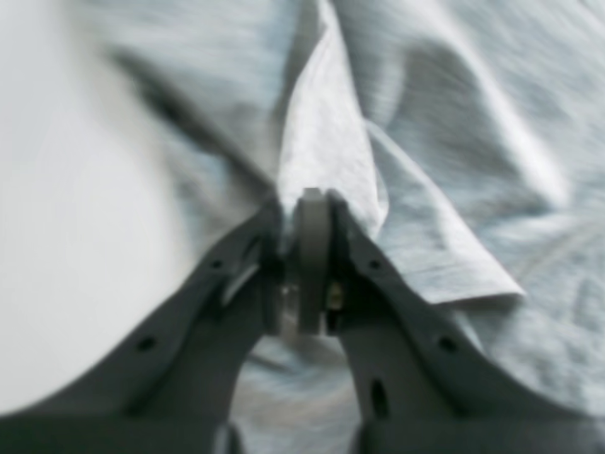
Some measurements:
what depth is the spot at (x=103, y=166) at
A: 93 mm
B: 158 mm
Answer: B
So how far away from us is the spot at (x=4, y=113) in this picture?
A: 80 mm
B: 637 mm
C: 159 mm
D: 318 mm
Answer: C
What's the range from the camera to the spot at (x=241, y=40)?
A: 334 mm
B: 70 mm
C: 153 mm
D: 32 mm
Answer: C
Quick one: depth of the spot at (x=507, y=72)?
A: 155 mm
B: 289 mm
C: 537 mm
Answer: A
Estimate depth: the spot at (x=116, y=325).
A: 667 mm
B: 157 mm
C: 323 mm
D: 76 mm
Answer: B
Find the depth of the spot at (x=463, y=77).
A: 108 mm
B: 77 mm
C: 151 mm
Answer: C
